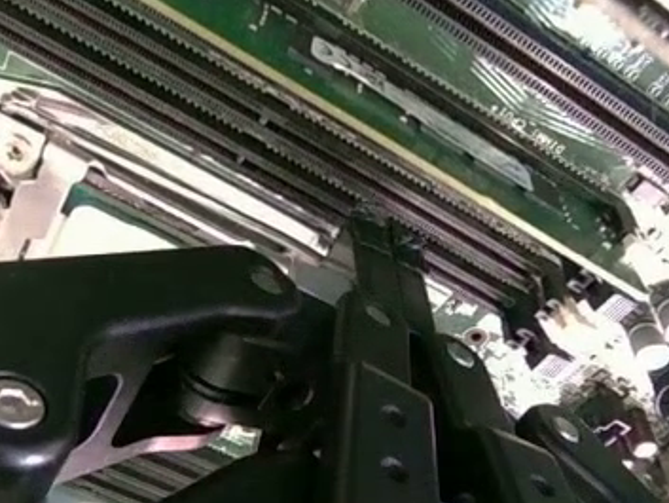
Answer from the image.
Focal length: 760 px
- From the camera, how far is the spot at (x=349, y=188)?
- 16.1 centimetres
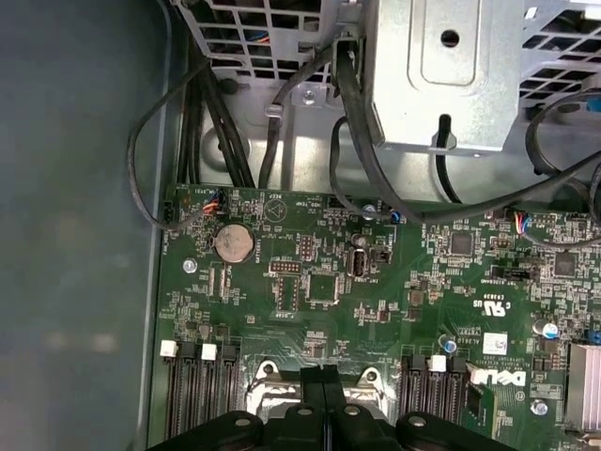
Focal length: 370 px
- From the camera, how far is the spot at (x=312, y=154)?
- 21.6 centimetres
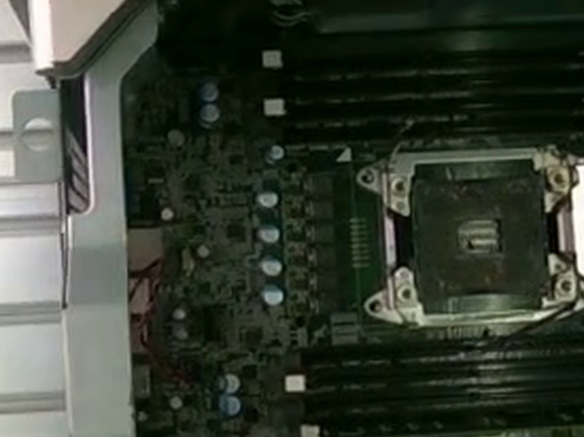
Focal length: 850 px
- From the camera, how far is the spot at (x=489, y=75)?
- 38.5 centimetres
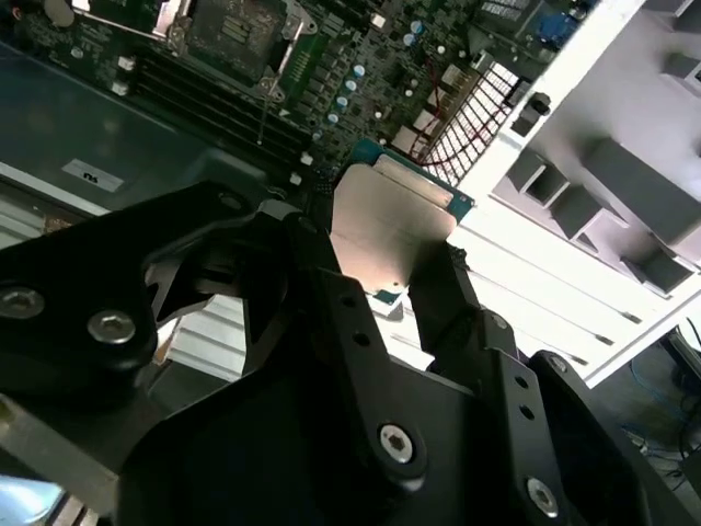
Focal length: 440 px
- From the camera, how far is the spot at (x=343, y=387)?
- 6.8 centimetres
